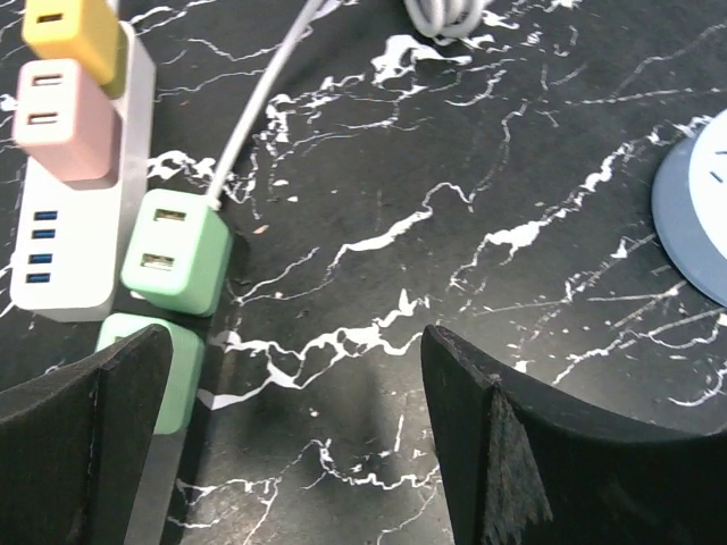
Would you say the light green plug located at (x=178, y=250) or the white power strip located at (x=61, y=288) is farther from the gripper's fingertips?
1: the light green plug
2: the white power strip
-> 2
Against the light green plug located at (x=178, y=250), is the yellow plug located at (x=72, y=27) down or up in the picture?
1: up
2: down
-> 1
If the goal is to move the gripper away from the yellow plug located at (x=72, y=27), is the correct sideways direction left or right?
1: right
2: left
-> 1
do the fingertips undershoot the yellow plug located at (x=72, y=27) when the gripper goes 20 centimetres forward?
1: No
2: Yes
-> 1
